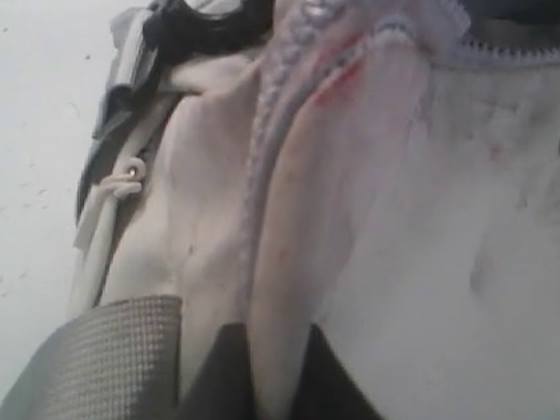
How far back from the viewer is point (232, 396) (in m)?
0.093

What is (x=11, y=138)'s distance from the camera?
0.307 m

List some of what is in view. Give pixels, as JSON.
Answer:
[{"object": "grey carry strap", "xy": [82, 407]}]

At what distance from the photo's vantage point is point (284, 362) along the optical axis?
0.341ft

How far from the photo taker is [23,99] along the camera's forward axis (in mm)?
315

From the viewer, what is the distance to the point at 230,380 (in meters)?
0.098

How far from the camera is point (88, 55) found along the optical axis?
1.077ft

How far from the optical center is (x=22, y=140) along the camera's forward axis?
307 millimetres

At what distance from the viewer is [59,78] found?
322mm
